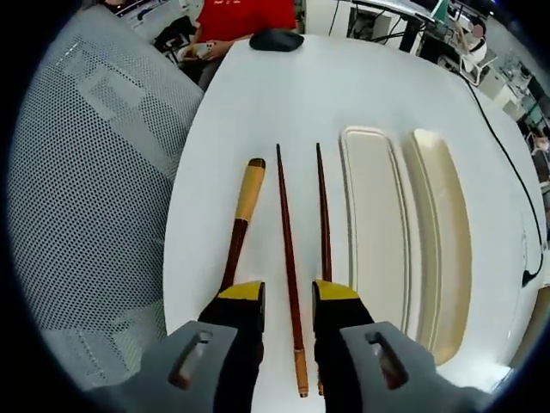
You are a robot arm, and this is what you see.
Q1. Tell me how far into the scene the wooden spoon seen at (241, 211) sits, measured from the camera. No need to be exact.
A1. Somewhere near 14 cm.

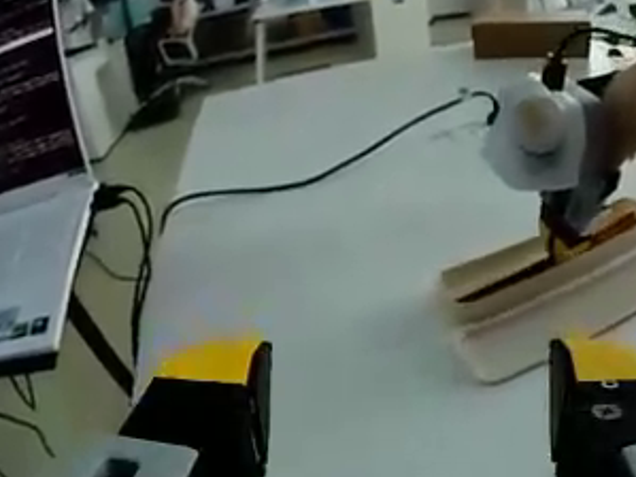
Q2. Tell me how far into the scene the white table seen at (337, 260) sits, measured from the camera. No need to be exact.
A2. Somewhere near 49 cm.

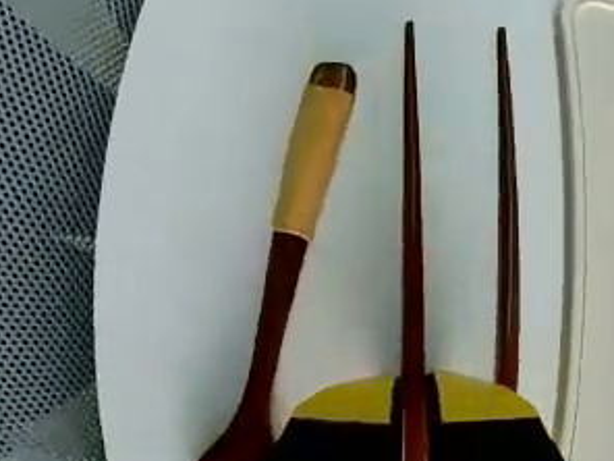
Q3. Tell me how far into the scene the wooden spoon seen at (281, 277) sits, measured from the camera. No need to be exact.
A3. Somewhere near 13 cm.

